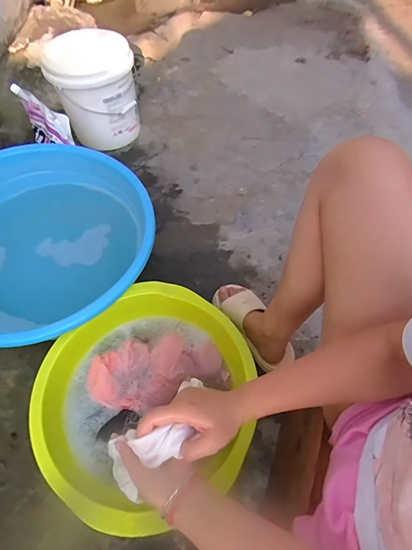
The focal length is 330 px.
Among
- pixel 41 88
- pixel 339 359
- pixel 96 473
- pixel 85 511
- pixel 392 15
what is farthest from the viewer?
pixel 392 15

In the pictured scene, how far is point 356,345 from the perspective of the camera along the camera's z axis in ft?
1.281

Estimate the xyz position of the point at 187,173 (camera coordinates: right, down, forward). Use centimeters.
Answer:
(-6.0, -33.3, 108.1)

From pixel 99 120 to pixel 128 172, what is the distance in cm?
38.9

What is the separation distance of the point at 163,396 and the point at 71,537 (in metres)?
0.293

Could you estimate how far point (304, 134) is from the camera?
1212 mm

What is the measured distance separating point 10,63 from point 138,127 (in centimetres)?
67.8

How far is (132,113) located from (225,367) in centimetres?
87.8

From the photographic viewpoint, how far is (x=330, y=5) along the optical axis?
1772mm

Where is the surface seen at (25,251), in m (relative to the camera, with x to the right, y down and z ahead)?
(-0.421, -0.056, 0.769)

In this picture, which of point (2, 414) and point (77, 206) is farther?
point (77, 206)

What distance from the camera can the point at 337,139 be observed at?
1192mm

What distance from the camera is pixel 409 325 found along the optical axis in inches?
13.17

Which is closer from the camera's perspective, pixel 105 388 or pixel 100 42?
pixel 105 388

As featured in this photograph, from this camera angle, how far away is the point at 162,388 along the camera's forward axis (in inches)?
26.23

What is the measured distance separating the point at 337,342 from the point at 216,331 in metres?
0.282

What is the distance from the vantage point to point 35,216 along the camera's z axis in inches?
33.28

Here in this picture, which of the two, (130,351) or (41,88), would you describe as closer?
(130,351)

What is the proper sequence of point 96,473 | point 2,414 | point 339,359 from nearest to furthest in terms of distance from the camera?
point 339,359, point 96,473, point 2,414

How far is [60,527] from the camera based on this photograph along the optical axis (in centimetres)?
61.1

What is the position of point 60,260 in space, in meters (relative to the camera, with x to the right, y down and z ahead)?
(-0.340, -0.033, 0.767)

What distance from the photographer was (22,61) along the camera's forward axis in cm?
135.5

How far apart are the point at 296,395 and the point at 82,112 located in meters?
1.028
